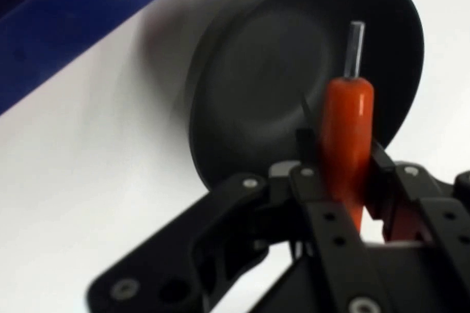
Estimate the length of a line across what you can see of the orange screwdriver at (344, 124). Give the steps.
Actual span ≈ 1.8 cm
Edges: (322, 122), (372, 127)
Span in the image = sqrt((372 - 322)^2 + (127 - 122)^2) = 50 px
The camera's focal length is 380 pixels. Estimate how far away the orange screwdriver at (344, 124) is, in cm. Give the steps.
Depth = focal length * actual span / span in the image = 380 * 1.8 / 50 = 13.7 cm
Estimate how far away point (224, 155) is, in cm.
28.4
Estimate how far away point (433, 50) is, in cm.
38.3
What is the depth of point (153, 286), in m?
0.079
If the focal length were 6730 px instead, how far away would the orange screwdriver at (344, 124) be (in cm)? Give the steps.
Depth = focal length * actual span / span in the image = 6730 * 1.8 / 50 = 242.3 cm
